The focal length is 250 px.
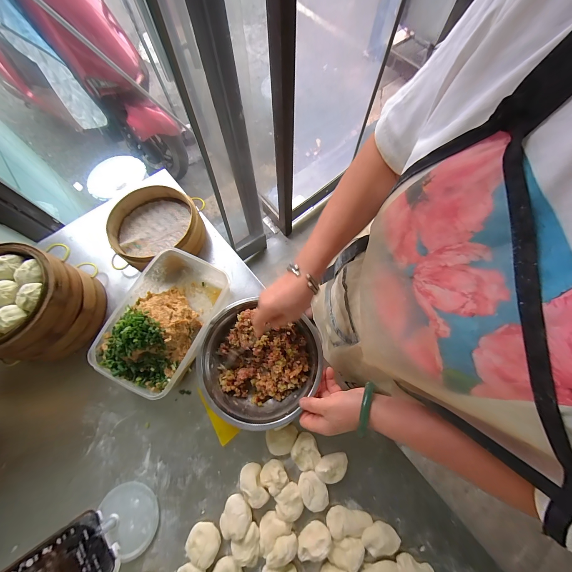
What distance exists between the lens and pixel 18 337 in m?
0.361

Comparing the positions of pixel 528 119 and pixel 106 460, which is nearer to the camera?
pixel 528 119

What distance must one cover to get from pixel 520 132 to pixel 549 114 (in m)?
0.013

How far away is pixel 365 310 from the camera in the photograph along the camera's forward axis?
303 mm

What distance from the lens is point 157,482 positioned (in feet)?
1.313

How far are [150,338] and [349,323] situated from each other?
314 mm

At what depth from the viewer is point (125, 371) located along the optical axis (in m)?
0.389

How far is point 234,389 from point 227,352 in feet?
0.209

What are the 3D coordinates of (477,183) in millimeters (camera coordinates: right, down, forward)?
(135, -72, 176)

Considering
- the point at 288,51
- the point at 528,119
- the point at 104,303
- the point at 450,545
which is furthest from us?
the point at 288,51

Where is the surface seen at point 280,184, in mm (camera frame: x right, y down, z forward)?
(-23, -445, 1092)

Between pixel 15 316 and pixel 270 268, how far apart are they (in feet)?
3.295

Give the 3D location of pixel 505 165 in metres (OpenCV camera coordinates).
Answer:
(0.139, -0.076, 0.159)

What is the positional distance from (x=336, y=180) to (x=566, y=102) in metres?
1.362

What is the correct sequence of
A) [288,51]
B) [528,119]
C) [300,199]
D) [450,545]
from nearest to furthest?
1. [528,119]
2. [450,545]
3. [288,51]
4. [300,199]

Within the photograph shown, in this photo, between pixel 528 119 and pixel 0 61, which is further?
pixel 0 61

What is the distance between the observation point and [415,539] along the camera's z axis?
0.371m

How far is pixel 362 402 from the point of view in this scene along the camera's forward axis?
13.31 inches

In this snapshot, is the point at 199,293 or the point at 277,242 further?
the point at 277,242

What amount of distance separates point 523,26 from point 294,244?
119.8 cm

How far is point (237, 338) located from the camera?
439 millimetres

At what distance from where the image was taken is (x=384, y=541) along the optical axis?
35.1 centimetres

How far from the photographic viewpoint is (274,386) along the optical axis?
0.426 meters
